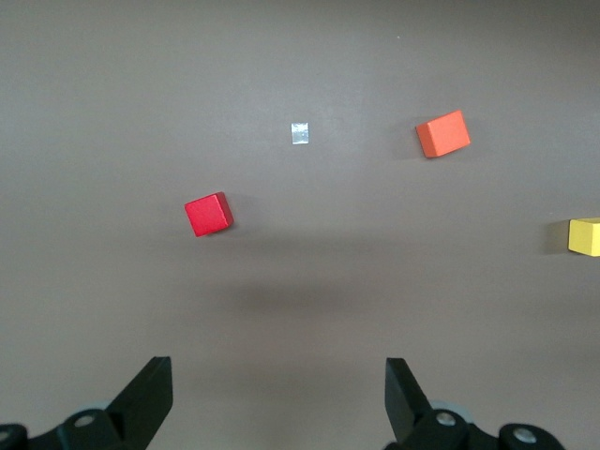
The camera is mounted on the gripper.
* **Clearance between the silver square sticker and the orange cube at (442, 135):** 0.155m
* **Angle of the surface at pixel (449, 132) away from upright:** 88 degrees
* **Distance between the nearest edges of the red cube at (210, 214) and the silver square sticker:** 0.125m
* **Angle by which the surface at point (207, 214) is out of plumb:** 87 degrees
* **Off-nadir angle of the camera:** 9 degrees
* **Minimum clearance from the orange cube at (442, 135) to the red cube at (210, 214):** 0.288m
